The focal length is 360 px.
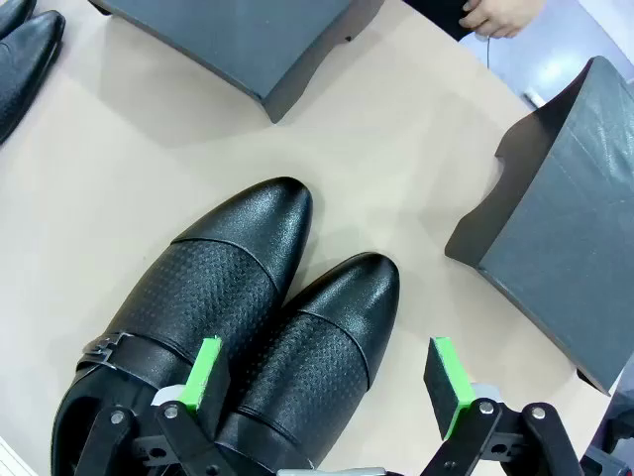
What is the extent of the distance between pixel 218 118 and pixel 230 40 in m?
0.07

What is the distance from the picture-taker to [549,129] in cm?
23.5

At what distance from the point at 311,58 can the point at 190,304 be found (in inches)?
7.35

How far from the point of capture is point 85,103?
254 mm

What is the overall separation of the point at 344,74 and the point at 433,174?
11.8 centimetres

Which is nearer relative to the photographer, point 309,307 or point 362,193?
point 309,307

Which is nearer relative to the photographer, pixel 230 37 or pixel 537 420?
pixel 537 420

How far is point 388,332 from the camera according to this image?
0.792 feet

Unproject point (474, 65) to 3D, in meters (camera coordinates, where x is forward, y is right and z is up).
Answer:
(0.323, 0.167, 0.191)

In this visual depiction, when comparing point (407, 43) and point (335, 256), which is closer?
point (335, 256)

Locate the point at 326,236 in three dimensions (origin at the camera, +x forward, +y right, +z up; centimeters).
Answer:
(27.1, 0.7, 0.7)

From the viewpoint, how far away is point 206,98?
10.71 inches

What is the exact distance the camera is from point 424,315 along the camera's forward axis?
0.28 meters

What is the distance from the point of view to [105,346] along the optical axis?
0.562 feet

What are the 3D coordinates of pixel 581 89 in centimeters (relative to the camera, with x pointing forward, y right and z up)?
(21.8, 21.9, 12.8)

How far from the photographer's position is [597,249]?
0.738 ft

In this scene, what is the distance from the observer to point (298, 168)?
0.28 m

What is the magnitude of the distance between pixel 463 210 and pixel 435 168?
0.04 metres

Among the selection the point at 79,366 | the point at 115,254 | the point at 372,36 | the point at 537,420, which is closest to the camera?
the point at 537,420

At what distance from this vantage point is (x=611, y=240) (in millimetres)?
225

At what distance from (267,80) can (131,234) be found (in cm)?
15.1

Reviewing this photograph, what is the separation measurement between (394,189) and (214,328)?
0.589 feet

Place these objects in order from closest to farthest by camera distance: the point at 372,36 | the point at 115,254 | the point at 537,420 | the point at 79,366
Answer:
the point at 537,420
the point at 79,366
the point at 115,254
the point at 372,36
